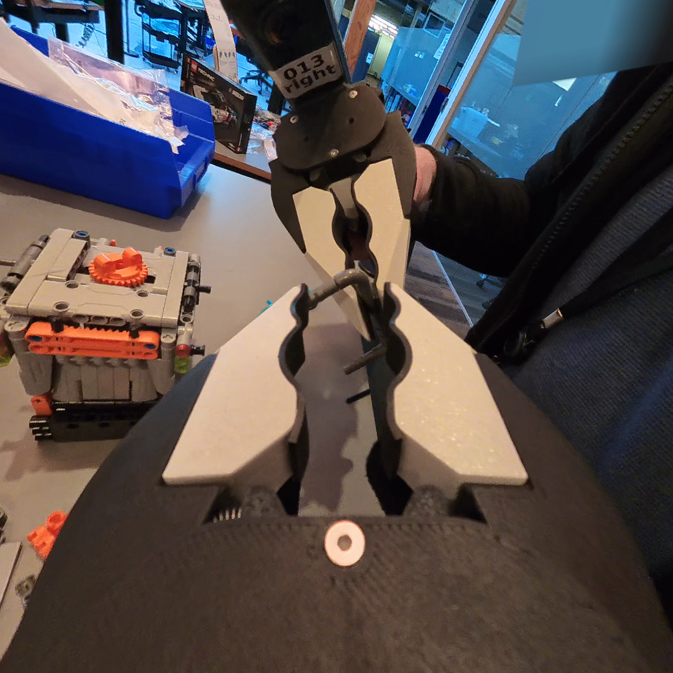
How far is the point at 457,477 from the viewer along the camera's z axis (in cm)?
6.3

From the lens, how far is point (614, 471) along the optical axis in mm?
189

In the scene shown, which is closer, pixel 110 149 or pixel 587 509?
pixel 587 509

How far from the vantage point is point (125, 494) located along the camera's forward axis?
6.2 cm

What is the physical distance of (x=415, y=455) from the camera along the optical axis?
6.8 centimetres

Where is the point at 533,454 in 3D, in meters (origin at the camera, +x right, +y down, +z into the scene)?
(0.041, 0.024, 0.066)

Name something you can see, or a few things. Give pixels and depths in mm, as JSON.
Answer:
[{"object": "pipe", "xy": [347, 274], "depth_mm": 153}, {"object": "grey table", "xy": [233, 236], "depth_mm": 449}, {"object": "blue bin", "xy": [68, 137], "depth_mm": 338}]

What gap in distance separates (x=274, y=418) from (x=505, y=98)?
14.404ft

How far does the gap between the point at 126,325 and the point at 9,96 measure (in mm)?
325

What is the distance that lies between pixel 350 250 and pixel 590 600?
0.216 m

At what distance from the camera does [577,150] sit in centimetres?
27.6

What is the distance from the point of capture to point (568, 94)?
2.600 m

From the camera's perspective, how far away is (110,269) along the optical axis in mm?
190

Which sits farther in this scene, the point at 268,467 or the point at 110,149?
the point at 110,149

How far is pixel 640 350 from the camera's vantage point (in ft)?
0.620

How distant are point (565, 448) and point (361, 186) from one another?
6.46 inches

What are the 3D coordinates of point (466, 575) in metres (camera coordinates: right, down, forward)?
(0.019, 0.034, 0.047)

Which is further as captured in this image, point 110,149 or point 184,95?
point 184,95
